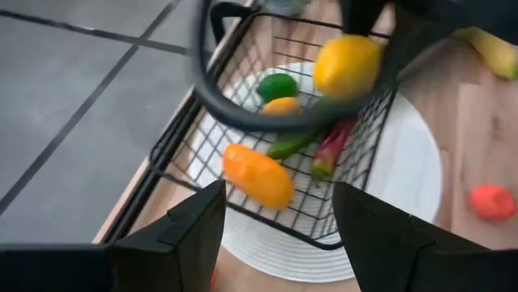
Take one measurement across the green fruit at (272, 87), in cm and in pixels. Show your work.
True size: about 6.6 cm
Opposite edges: (256, 91), (295, 82)
Apparent size = sqrt((295 - 256)^2 + (91 - 82)^2) = 40 px
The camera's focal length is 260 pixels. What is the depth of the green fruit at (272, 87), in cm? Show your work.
Distance = focal length * true size / apparent size = 260 * 6.6 / 40 = 42.9 cm
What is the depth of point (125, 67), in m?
1.911
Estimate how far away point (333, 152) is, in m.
0.361
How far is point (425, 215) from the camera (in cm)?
33.8
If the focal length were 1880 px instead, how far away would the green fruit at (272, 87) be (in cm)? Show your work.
Distance = focal length * true size / apparent size = 1880 * 6.6 / 40 = 310.2 cm
